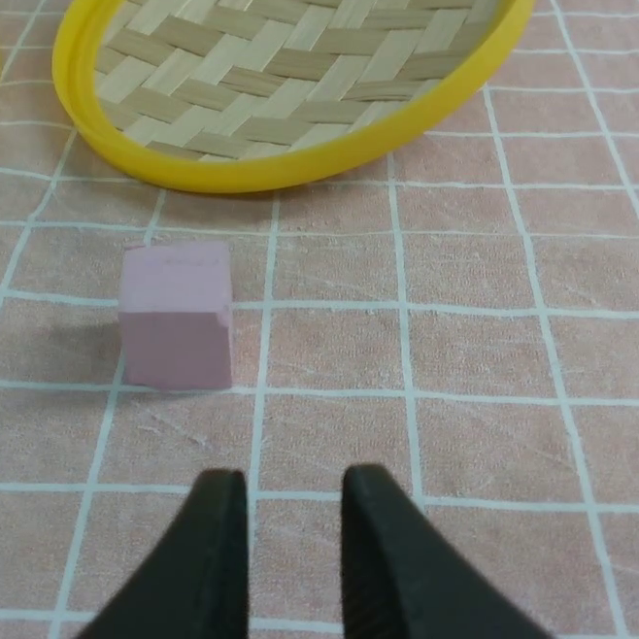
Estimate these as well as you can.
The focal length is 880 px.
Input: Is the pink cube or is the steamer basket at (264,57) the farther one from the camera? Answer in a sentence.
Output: The steamer basket is more distant.
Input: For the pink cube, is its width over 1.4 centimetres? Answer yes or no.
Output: yes
